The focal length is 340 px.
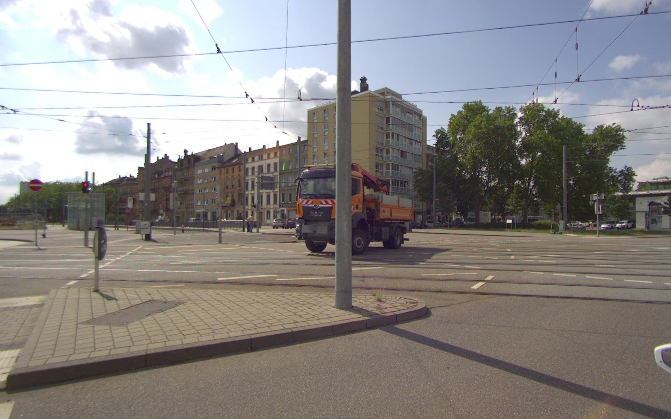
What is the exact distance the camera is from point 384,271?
8734 mm

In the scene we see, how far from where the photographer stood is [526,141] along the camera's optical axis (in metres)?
51.0

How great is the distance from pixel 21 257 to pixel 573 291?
1608 cm

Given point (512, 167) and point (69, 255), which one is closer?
point (69, 255)

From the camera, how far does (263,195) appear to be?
3108 inches

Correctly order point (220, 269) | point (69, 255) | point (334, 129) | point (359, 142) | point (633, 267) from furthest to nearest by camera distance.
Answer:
point (359, 142)
point (69, 255)
point (633, 267)
point (220, 269)
point (334, 129)

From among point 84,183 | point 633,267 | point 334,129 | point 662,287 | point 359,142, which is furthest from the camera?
point 359,142

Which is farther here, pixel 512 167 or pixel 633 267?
pixel 512 167

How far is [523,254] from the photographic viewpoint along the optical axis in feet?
44.5

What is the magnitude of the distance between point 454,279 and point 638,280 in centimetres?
410

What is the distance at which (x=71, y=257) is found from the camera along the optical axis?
1177 cm

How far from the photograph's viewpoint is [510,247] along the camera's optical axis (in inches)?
645

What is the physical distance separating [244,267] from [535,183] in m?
65.2

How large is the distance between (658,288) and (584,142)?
63.0 metres

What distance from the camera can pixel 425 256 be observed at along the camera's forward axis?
40.5 ft

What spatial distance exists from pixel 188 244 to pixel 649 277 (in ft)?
56.4

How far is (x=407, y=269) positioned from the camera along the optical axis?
30.1 ft

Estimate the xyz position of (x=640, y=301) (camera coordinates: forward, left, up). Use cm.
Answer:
(579, -509, -145)

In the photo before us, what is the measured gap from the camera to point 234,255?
12366 millimetres

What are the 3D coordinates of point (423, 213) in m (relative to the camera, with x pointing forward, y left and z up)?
(73.34, -18.17, -0.39)

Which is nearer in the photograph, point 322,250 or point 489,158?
point 322,250

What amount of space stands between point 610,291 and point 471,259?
499 centimetres

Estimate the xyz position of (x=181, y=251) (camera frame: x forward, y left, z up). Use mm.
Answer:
(13629, 6210, -1525)
